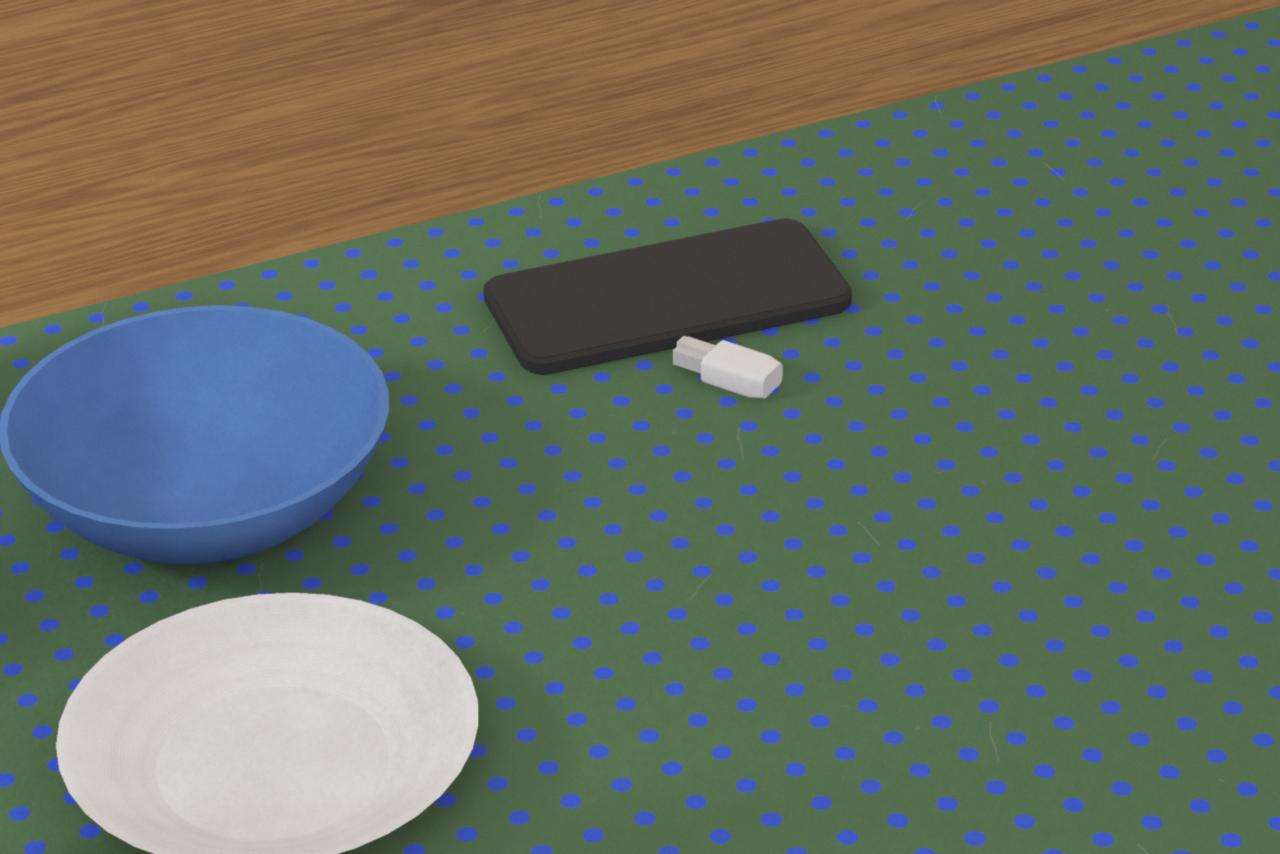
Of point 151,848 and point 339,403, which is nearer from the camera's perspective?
point 151,848

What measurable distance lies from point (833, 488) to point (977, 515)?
0.056 metres

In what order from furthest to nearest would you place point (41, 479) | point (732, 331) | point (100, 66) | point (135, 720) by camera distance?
point (100, 66) > point (732, 331) > point (41, 479) > point (135, 720)

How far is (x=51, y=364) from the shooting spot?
4.024ft

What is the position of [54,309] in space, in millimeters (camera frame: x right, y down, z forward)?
(-466, -93, 2568)

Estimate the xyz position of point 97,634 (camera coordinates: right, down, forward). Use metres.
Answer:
(-0.195, 0.075, 1.160)

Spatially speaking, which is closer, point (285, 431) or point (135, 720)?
point (135, 720)

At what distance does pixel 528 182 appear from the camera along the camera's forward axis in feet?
8.908

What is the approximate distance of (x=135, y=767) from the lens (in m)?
1.089

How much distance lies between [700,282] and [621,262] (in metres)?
0.036

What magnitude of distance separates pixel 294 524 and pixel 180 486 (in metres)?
0.082

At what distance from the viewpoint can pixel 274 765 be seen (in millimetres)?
1094

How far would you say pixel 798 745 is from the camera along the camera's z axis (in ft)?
3.620

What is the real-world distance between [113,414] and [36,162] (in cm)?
156.2

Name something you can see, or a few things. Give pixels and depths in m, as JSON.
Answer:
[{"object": "phone", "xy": [665, 295], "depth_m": 1.321}, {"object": "plug", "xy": [730, 366], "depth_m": 1.271}]

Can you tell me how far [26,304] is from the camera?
2575mm

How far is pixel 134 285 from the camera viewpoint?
2.595 metres

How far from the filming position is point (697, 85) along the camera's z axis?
284.6 cm
